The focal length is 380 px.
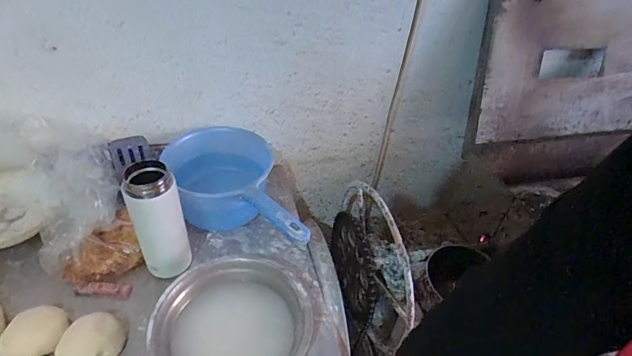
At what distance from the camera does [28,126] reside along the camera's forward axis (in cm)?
60.9

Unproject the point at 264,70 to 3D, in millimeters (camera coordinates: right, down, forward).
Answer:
(-89, -186, 663)

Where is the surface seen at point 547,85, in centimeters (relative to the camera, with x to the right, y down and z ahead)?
(48.7, -19.4, 80.5)

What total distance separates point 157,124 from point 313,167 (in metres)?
0.33

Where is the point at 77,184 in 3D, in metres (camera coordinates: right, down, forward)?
(-0.339, 0.009, 0.545)

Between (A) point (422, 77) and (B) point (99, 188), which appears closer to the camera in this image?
(B) point (99, 188)

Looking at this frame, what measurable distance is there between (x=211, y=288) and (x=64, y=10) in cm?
43.9

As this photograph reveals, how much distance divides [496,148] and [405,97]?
0.730ft

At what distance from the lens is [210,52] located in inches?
24.42

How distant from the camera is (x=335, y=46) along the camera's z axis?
667 millimetres

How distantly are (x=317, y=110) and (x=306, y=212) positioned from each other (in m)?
0.26

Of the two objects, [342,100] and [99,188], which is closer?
[99,188]

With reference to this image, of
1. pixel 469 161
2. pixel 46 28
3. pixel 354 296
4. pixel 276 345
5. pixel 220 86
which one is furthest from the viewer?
pixel 469 161

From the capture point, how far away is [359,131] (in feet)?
2.67

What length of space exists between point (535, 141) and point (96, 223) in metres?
0.85

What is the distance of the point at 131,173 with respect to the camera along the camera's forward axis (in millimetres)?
488

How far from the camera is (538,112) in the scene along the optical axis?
81.8cm

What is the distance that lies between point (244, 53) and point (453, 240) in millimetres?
580

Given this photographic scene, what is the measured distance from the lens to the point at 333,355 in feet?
1.67

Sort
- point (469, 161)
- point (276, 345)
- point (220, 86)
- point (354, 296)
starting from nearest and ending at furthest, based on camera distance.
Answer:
point (276, 345)
point (220, 86)
point (354, 296)
point (469, 161)

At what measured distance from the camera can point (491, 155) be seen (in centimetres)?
83.8

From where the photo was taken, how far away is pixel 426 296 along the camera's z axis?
66.2cm

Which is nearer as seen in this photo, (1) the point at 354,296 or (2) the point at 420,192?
(1) the point at 354,296
